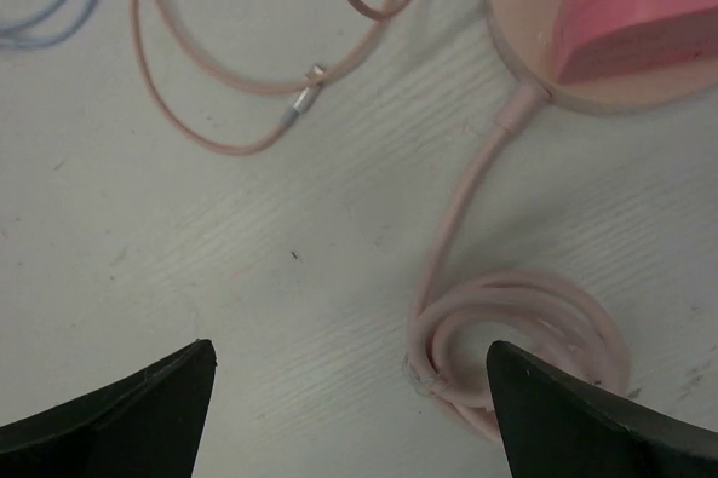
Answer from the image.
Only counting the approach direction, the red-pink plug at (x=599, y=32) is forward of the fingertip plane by 72 mm.
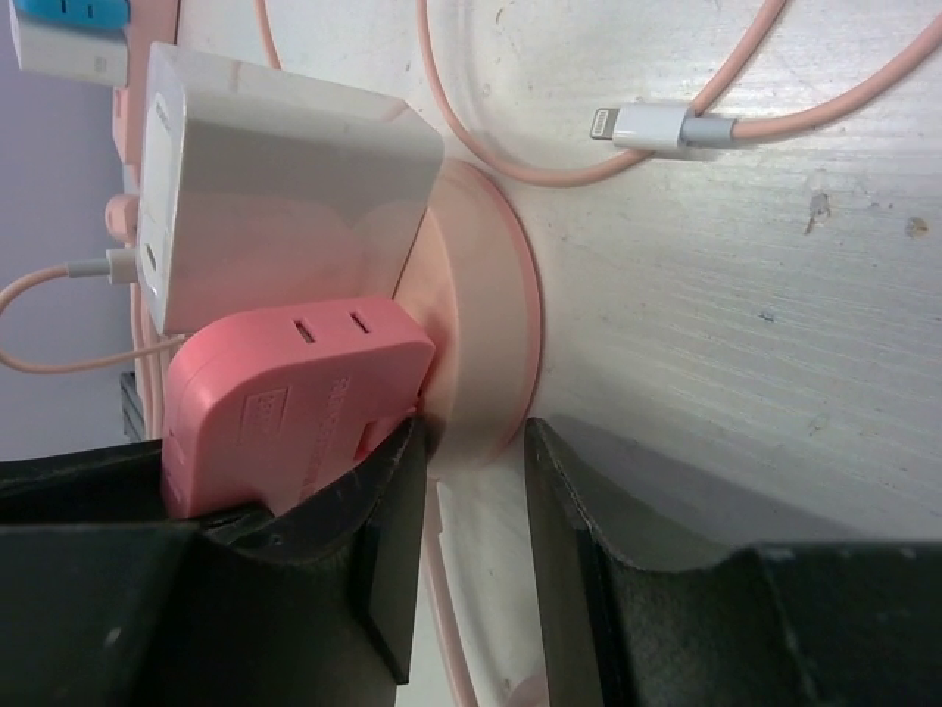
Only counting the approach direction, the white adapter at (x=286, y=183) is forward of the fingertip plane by 17 mm.
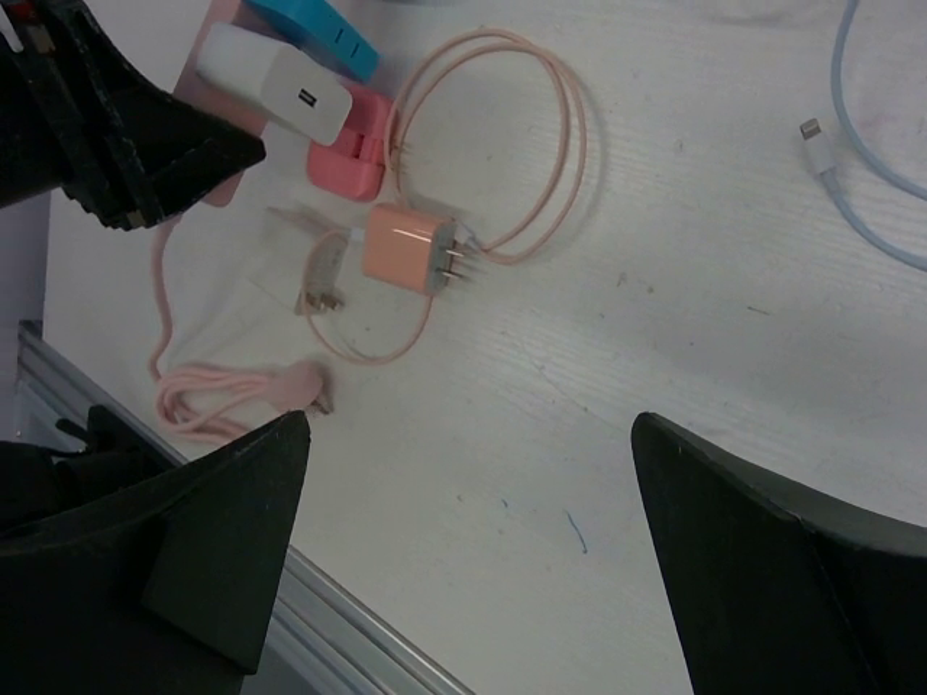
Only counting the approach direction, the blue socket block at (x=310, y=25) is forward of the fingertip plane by 213 mm.
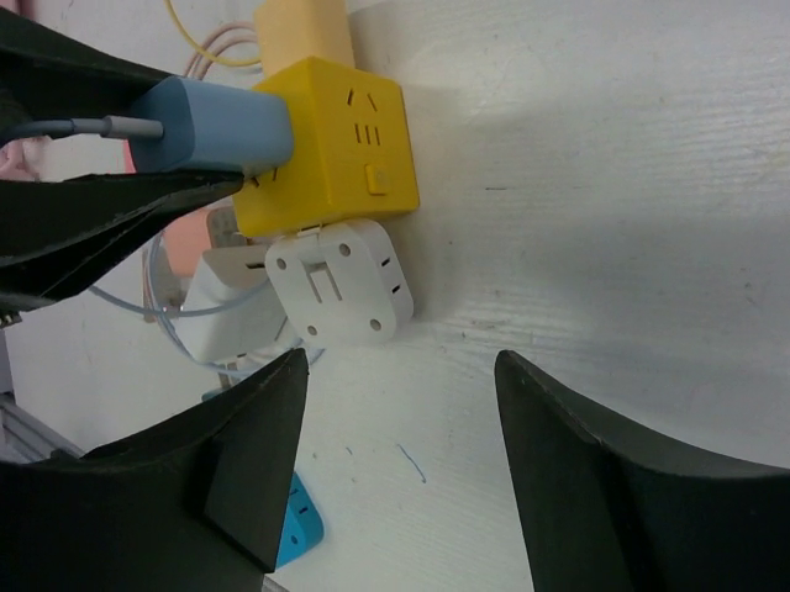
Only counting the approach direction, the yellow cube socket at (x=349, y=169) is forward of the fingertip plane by 80 mm.
